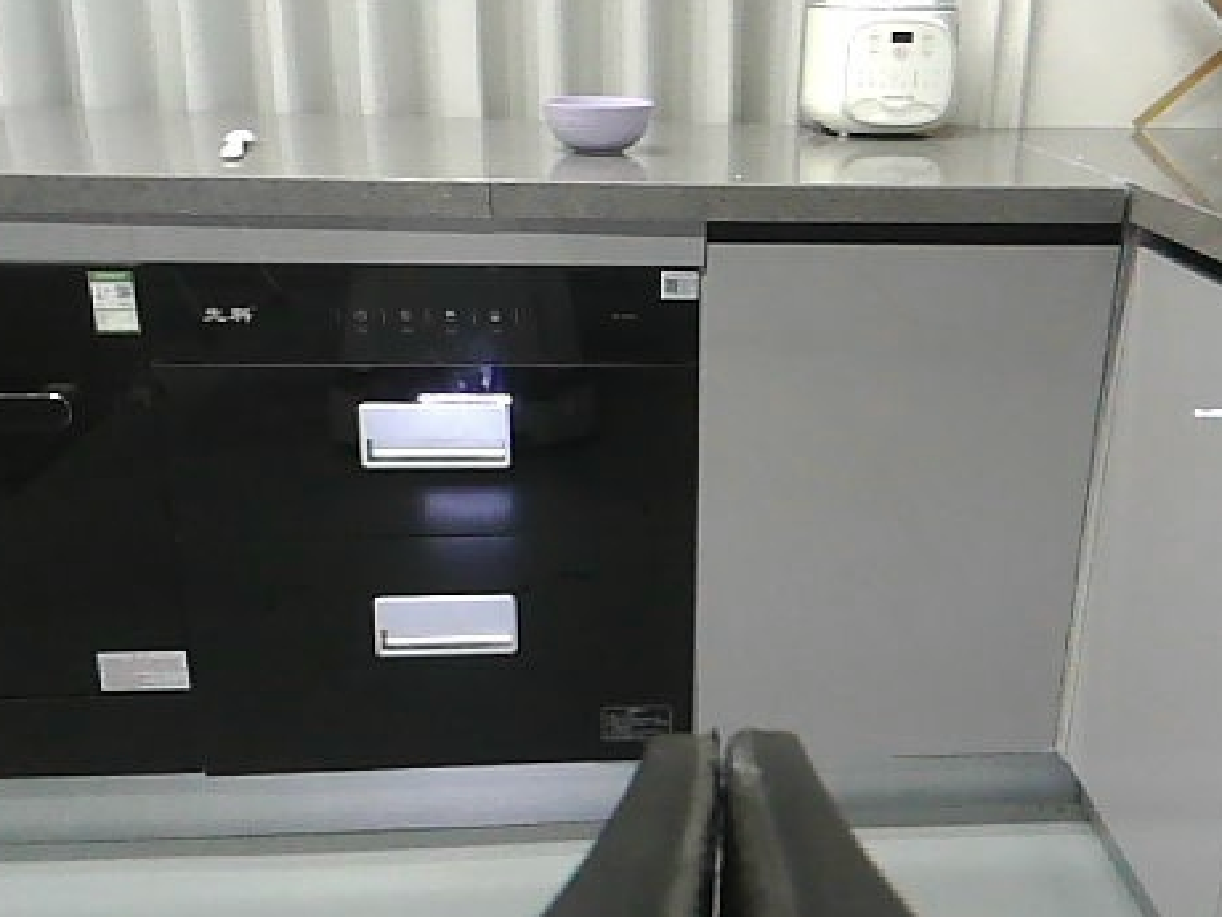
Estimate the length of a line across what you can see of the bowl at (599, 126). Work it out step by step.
Physical span ~ 11.9 cm
Edge pixels: (548, 126), (649, 126)
Span in pixels = 649 - 548 = 101 px
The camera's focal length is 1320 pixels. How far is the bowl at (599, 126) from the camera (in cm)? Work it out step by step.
Depth = focal length * physical span / span in pixels = 1320 * 11.9 / 101 = 155.5 cm
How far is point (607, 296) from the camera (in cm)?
143.3
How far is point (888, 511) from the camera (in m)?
1.556
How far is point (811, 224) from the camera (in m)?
1.419
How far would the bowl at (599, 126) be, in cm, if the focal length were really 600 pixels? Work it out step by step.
Depth = focal length * physical span / span in pixels = 600 * 11.9 / 101 = 70.7 cm
